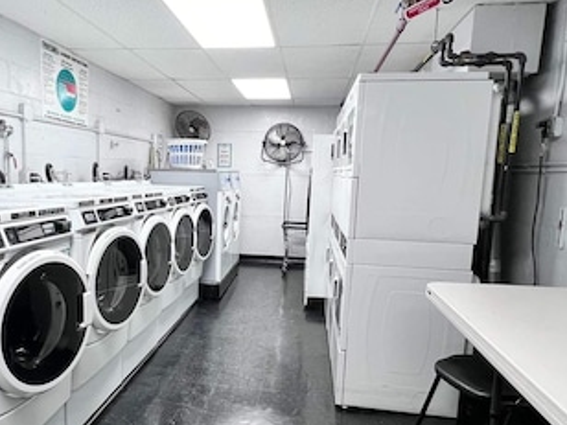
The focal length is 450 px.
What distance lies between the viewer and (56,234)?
5.55ft

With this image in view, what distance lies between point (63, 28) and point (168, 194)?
141 centimetres

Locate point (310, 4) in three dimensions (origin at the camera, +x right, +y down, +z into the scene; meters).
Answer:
(0.13, -1.24, 2.90)

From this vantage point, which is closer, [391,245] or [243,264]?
[391,245]

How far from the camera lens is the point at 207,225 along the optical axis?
429 centimetres

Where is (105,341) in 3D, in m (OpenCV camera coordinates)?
(-0.92, 0.66, 2.15)

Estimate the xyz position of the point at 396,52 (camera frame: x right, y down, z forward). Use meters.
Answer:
(0.89, -1.31, 4.07)

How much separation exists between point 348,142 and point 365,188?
0.47 m

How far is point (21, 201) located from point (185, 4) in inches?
63.4

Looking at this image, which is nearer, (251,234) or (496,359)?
(496,359)

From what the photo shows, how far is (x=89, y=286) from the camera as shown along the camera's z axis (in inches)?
74.3

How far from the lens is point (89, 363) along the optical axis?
200 cm

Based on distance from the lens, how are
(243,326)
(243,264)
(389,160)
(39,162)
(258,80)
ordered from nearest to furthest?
1. (389,160)
2. (39,162)
3. (243,326)
4. (258,80)
5. (243,264)

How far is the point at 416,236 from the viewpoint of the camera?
8.20 ft

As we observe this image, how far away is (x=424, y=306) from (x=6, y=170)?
2798 millimetres

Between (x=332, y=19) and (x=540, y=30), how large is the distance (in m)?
1.24

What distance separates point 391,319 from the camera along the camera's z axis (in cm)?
254

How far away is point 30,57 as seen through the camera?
320 centimetres

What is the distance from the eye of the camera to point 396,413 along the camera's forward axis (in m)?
2.59

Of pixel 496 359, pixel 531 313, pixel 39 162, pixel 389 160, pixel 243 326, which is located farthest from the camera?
pixel 243 326

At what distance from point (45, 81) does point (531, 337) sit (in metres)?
3.53

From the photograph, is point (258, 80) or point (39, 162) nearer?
point (39, 162)

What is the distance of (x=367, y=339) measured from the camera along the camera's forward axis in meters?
2.56
